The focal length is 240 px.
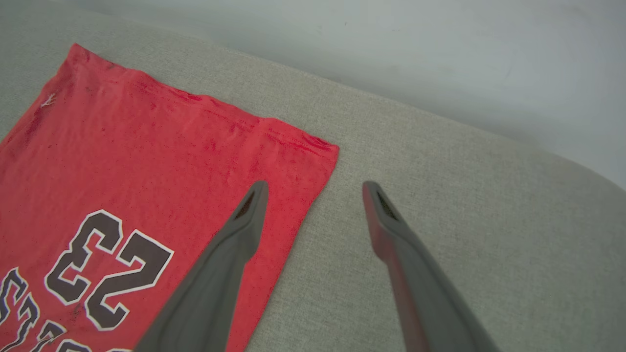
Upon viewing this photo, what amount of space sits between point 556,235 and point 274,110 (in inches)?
12.64

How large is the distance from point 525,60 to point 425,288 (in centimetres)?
37.9

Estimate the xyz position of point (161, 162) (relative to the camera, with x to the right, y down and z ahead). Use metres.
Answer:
(-0.149, -0.011, 0.235)

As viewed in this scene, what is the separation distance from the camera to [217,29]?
0.442m

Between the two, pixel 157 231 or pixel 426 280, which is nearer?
pixel 426 280

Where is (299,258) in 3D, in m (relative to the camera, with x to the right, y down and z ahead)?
(-0.011, 0.075, 0.208)

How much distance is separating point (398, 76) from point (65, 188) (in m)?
0.459

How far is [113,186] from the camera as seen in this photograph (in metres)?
0.225

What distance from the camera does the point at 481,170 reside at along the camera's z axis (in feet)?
0.818

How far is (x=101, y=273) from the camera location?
7.91 inches

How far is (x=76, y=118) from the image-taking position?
25.2 centimetres

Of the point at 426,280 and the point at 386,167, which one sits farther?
the point at 386,167

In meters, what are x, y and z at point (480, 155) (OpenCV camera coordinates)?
(0.186, -0.019, 0.256)

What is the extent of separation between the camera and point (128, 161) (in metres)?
0.234

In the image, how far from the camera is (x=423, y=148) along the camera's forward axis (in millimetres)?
254

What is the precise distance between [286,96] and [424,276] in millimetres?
246

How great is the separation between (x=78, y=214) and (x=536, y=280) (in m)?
0.435

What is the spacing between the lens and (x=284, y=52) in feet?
1.432

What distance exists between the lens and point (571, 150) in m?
0.392

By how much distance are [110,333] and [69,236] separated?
96 mm

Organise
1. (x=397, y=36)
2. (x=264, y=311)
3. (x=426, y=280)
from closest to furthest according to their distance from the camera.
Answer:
(x=426, y=280) < (x=264, y=311) < (x=397, y=36)

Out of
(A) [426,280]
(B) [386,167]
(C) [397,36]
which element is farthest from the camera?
(C) [397,36]

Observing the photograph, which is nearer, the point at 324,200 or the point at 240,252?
the point at 240,252
